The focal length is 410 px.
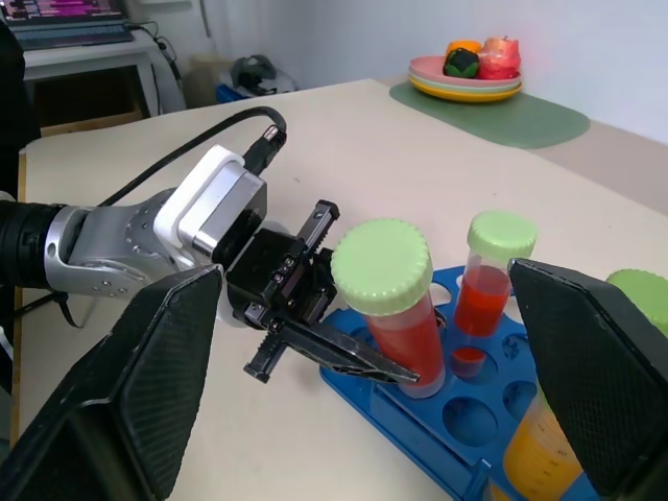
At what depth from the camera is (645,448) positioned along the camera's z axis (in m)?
0.06

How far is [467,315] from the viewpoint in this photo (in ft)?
0.80

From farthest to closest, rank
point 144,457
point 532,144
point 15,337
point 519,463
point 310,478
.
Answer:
point 532,144
point 15,337
point 310,478
point 519,463
point 144,457

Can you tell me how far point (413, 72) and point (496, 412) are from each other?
0.65 metres

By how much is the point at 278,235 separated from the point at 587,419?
16.1cm

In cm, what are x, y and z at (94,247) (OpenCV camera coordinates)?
(-13.9, -0.1, 24.3)

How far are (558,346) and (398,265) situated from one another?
67mm

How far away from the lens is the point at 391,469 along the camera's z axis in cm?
22.9

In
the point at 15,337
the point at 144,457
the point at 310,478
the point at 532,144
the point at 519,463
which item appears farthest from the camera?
the point at 532,144

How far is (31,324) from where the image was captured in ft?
1.03

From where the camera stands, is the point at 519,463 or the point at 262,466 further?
the point at 262,466

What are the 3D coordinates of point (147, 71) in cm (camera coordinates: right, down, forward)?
(-56.4, -55.9, 127.5)

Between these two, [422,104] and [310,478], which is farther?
[422,104]

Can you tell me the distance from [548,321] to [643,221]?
0.44m

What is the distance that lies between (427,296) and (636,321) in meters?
0.09

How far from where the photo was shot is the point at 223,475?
0.23 metres

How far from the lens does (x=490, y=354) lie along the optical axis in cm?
23.9

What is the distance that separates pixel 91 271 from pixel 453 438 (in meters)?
0.22

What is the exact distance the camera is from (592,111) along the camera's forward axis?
65.0cm

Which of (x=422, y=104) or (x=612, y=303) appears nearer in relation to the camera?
(x=612, y=303)

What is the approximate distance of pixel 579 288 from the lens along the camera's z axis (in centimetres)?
7.6

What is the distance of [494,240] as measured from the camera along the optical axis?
20.7 centimetres

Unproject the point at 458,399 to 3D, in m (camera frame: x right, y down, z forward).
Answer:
(0.070, 0.080, 0.219)
